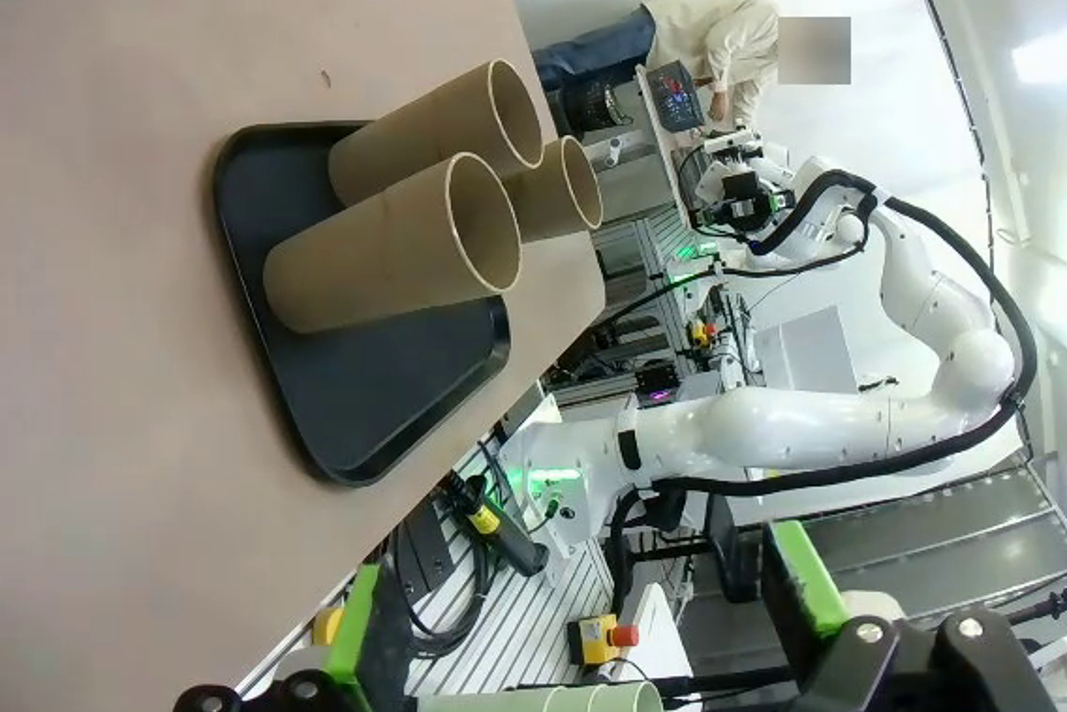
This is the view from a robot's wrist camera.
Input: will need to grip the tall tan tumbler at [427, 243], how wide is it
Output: 7.1 centimetres
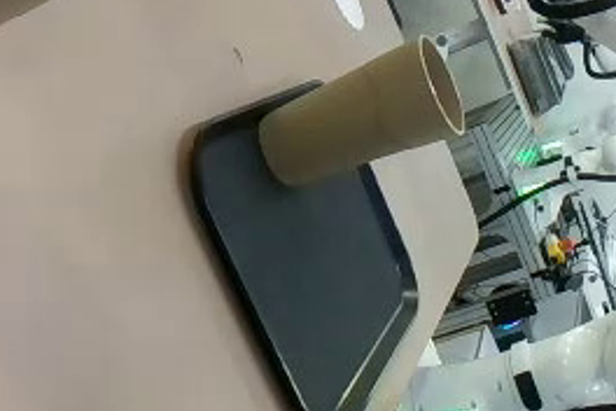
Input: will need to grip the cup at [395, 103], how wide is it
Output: 7.1 centimetres
